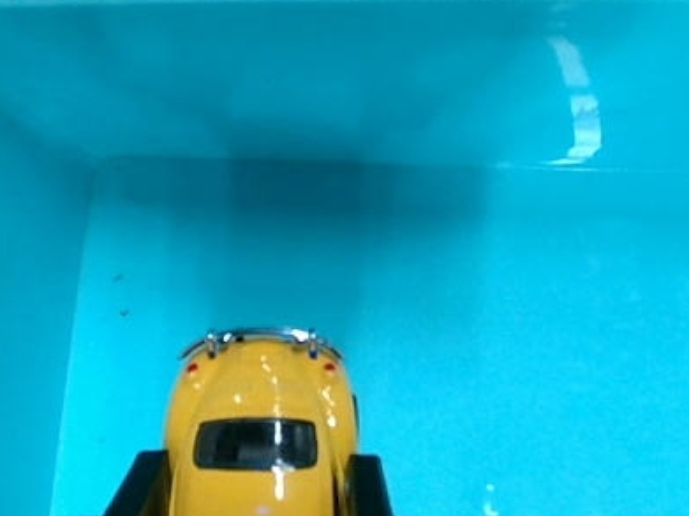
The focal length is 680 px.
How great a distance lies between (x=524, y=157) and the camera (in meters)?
0.232

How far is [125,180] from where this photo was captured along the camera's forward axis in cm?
25.4

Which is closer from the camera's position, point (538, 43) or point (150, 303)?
point (538, 43)

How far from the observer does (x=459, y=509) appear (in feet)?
0.733

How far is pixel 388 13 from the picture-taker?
16.0 cm

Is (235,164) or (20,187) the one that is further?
(235,164)

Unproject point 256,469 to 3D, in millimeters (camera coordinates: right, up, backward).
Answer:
(-18, -44, -141)

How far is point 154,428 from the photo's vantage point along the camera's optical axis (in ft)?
0.786

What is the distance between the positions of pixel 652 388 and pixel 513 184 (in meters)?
0.079

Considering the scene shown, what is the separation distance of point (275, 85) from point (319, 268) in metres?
0.071

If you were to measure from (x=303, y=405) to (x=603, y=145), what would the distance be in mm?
133

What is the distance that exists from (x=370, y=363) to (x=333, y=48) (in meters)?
0.108

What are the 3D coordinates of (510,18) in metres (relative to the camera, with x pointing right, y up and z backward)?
(0.038, 0.056, -0.159)

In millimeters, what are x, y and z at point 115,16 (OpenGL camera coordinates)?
(-57, 60, -165)

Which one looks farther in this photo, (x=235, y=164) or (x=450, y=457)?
(x=235, y=164)

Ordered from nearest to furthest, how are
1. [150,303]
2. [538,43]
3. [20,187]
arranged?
[538,43], [20,187], [150,303]

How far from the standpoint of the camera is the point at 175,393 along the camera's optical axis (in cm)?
15.4

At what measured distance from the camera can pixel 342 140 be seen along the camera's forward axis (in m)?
0.229

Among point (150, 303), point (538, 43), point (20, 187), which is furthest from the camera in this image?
point (150, 303)

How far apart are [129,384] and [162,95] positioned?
4.13 inches

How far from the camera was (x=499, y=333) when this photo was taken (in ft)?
0.753

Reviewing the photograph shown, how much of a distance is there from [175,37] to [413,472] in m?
0.154

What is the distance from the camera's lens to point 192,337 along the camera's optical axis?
0.243 meters
